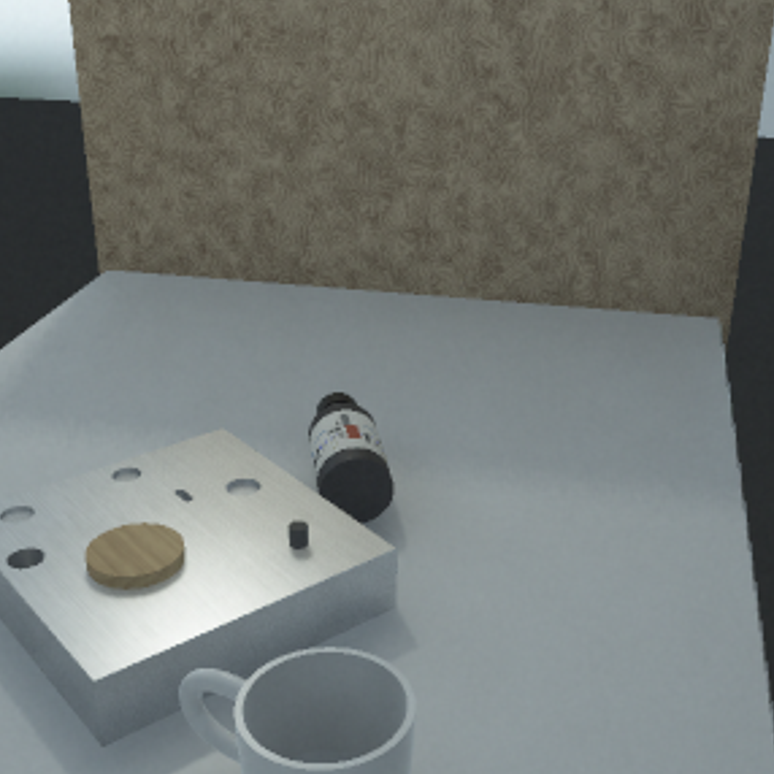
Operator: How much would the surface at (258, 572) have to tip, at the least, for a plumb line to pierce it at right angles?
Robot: 0°
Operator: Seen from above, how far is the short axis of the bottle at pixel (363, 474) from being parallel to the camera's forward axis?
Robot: 82°
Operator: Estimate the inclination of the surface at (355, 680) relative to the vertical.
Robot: 2°
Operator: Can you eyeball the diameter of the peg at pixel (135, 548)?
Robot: 5.1cm
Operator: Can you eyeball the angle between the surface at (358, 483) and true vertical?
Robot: 0°
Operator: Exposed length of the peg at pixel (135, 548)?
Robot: 0.8cm
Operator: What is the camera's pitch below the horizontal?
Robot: 25°
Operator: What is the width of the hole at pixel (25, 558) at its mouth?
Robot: 2.0cm
